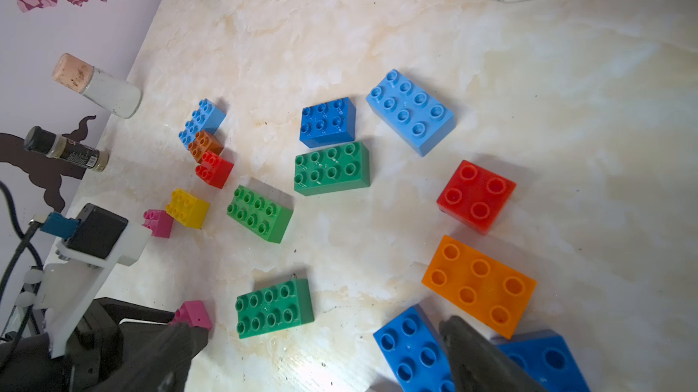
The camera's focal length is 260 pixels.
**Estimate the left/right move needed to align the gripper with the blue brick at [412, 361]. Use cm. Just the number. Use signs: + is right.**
+5.4

